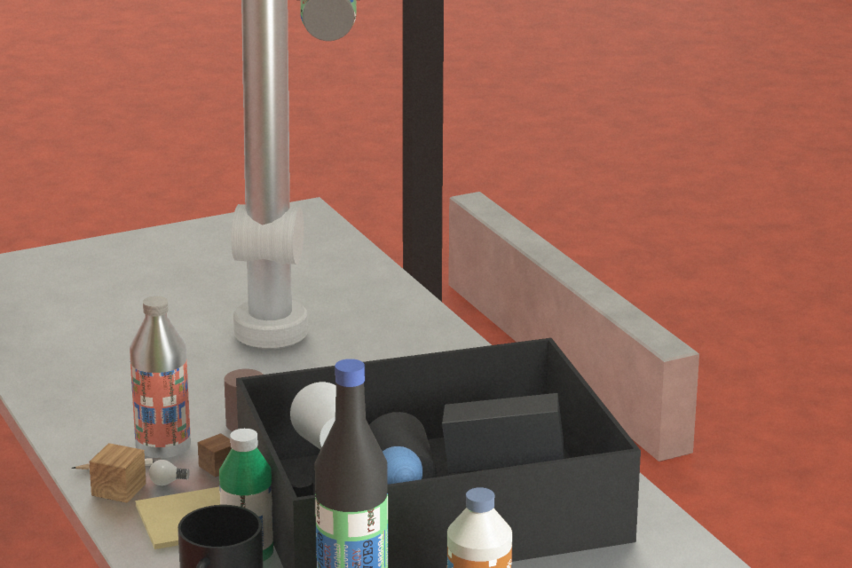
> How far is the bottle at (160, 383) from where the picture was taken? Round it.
2.5 meters
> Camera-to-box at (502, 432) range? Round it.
2.4 meters
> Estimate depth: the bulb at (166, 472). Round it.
2.5 meters
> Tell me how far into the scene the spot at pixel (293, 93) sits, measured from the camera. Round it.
5.7 meters
